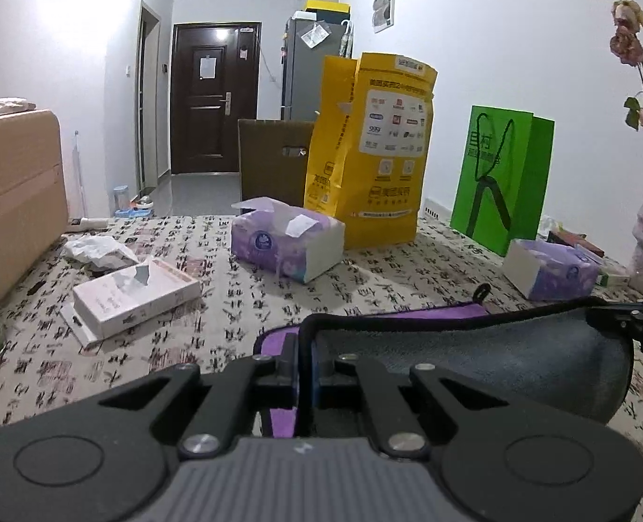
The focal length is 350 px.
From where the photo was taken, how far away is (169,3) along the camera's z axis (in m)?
3.328

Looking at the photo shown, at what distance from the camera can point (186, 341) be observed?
0.323m

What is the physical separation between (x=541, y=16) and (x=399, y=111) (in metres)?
0.892

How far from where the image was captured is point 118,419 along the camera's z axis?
0.059 meters

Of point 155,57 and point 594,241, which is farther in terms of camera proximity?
point 155,57

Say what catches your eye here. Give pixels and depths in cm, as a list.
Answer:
- purple tissue box (289, 240): 43.6 cm
- towel (472, 355): 19.3 cm
- pink box (134, 296): 34.0 cm
- green bag (502, 177): 58.2 cm
- yellow bag (378, 167): 49.3 cm

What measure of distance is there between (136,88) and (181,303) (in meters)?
3.456

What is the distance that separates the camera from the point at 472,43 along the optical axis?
1.154 meters

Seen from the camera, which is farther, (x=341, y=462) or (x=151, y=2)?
(x=151, y=2)

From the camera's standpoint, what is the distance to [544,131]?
1.694ft

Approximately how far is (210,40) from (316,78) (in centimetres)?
216.4

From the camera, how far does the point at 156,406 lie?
0.066 m

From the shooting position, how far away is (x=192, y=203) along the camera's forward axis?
3272mm

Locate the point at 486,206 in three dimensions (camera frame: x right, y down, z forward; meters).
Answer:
(0.325, -0.105, 0.629)

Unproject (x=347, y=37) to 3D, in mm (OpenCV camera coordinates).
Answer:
(254, -1982, 2655)

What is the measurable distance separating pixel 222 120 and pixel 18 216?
438.4cm

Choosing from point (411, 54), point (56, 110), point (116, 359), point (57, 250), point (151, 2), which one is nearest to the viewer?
point (116, 359)

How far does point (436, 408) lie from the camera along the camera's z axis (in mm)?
73
